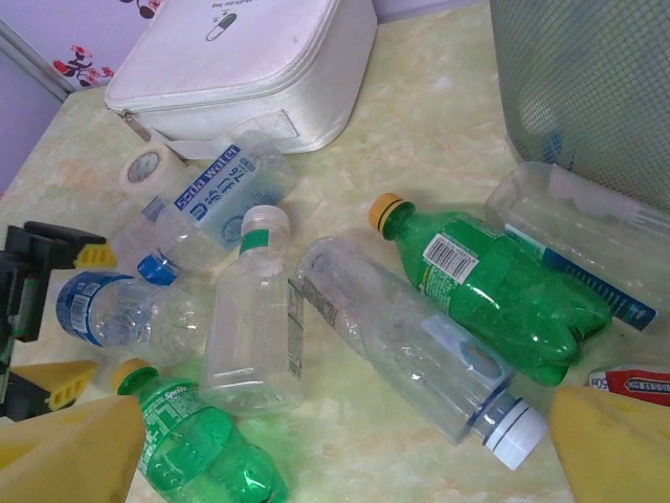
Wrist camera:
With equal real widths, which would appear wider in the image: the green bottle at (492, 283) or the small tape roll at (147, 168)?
the green bottle
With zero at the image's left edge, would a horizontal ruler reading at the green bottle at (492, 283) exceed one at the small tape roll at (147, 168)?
yes
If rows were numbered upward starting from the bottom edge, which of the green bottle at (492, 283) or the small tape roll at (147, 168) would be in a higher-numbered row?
the small tape roll
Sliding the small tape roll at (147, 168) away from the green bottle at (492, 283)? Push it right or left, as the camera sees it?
left
